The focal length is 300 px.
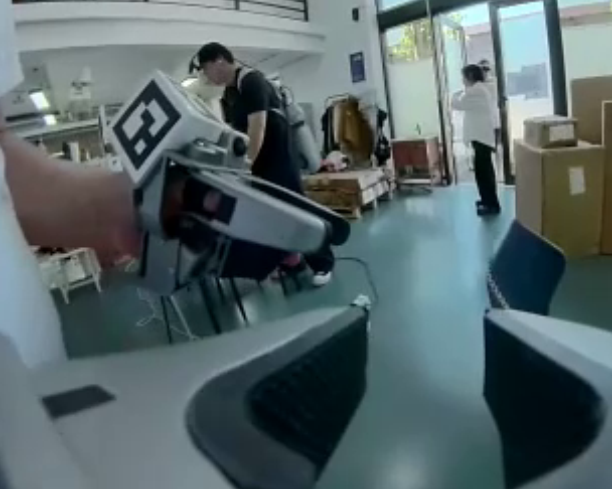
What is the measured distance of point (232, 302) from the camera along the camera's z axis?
2.413 metres

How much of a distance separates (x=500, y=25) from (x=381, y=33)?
197.0 cm

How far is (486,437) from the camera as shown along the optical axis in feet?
3.176

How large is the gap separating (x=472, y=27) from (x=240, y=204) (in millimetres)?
4543

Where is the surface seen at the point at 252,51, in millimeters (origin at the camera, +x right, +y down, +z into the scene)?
(-1056, -3007, 4506)

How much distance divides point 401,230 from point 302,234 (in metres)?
2.950

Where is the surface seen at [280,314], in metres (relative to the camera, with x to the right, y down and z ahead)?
(-0.175, 0.469, 2.168)

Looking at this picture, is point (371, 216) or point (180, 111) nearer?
point (180, 111)

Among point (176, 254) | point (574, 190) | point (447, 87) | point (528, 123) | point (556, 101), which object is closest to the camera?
point (176, 254)

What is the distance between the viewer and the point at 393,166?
4448mm

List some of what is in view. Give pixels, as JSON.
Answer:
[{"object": "chair", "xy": [526, 264]}]

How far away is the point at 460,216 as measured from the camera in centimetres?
293.3

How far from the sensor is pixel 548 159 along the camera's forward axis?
4.660 ft

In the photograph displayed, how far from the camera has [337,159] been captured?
4233 mm

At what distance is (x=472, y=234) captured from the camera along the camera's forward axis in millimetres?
2475

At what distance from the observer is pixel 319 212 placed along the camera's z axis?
251mm

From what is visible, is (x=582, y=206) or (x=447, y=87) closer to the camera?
(x=582, y=206)

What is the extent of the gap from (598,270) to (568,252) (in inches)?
9.85
